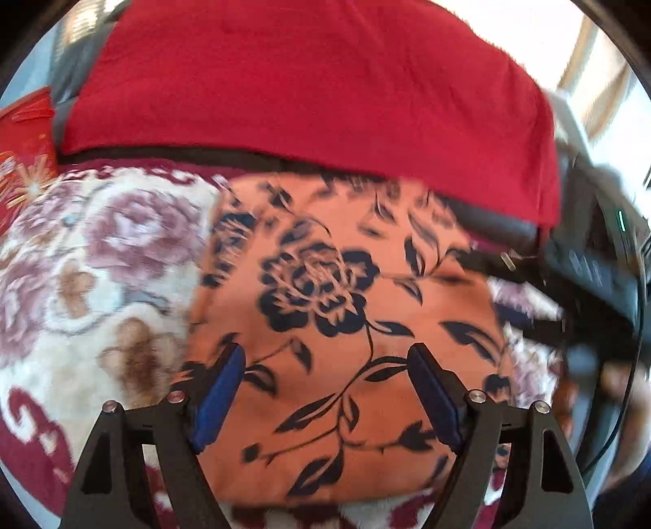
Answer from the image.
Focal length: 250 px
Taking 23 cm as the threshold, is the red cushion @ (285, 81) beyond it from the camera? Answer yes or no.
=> Yes
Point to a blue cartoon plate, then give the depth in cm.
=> Can't see any blue cartoon plate
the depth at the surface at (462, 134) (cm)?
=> Approx. 37 cm
